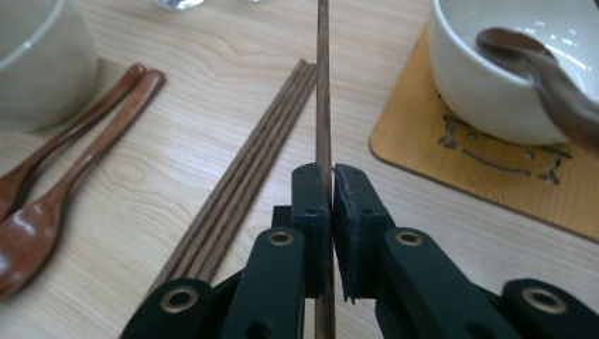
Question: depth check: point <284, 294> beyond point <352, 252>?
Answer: no

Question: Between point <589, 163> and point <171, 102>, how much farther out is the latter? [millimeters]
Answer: 62 mm

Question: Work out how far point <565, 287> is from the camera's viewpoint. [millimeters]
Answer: 143 mm

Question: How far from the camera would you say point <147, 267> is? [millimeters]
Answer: 173 mm

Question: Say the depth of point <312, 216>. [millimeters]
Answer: 76 mm

